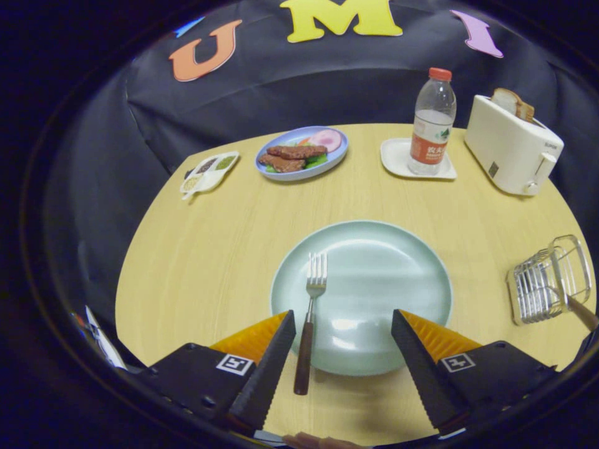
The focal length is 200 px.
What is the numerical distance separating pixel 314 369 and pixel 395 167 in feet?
1.308

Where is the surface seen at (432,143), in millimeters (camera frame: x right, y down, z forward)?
(197, -150, 236)

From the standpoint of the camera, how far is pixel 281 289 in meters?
0.233

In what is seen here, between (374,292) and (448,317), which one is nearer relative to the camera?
(448,317)

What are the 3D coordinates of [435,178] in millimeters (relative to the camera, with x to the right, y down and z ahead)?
(243, -102, 299)

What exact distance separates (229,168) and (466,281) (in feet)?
1.848

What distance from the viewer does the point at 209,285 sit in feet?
0.958

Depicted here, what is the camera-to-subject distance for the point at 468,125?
0.280 m

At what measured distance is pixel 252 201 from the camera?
1.259 feet

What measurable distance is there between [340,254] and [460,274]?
168 mm

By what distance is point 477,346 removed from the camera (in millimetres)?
51

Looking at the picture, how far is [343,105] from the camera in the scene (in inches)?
21.04

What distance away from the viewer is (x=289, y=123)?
623mm

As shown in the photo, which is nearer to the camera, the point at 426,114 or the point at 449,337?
the point at 449,337

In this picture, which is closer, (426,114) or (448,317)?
(448,317)

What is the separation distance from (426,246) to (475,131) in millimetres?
351

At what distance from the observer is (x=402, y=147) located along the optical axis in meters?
0.368

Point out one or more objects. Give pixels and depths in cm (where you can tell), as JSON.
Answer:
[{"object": "brown-handled utensil", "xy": [581, 312]}, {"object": "white toaster", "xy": [513, 143]}, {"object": "small divided sauce dish", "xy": [208, 171], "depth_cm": 48.8}, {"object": "fork", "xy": [308, 318], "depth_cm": 20.0}, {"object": "water bottle", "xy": [432, 121]}, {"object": "white coaster tray", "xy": [397, 159], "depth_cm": 34.8}]
